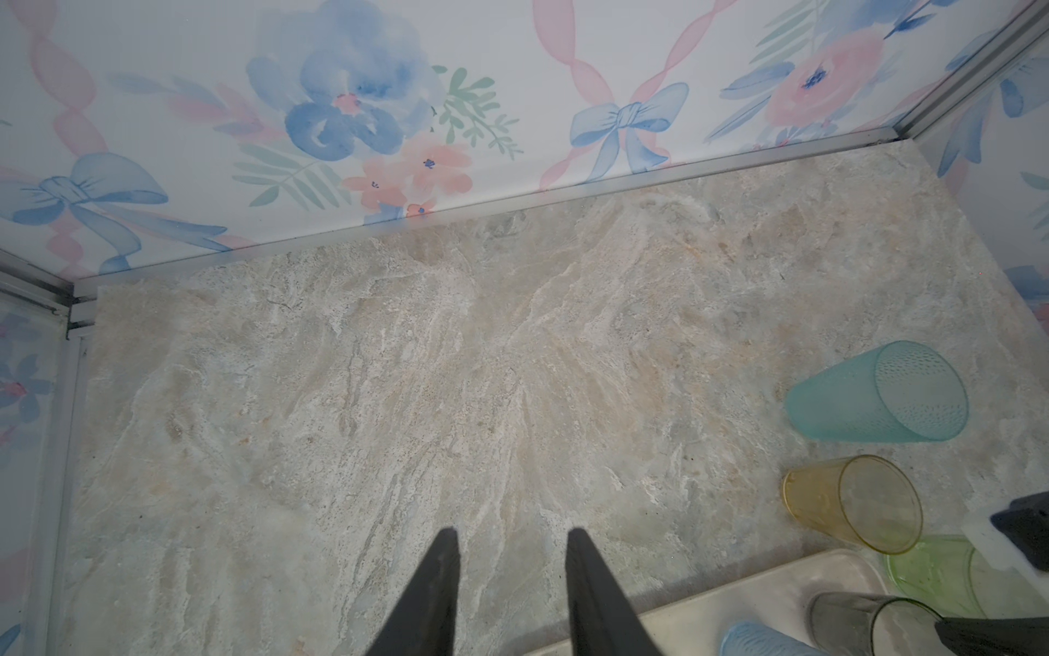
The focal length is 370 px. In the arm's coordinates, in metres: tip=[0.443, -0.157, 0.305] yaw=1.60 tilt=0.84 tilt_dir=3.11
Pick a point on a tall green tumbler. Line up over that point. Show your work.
Tall green tumbler: at (890, 394)
Going straight down, the gripper lands at: (500, 501)
Gap right in the image ≈ 0.324 m
Gap up in the image ≈ 0.078 m
Image right, in the arm's axes = (cos(yaw), sin(yaw)) = (cos(1.60), sin(1.60)) = (-0.029, 1.000)
Image up, in the arm's axes = (-sin(yaw), cos(yaw)) = (-1.000, -0.029)
Move = gap right · image right + gap up · image up = 0.324 · (-0.029, 1.000) + 0.078 · (-1.000, -0.029) = (-0.087, 0.322) m
New position = tip + move = (0.443, -0.157) + (-0.087, 0.322) = (0.356, 0.165) m
Length of the move = √((-0.087)² + 0.322²) = 0.334 m
Lined up already (within 0.02 m)? 0.334 ≥ 0.02, so no
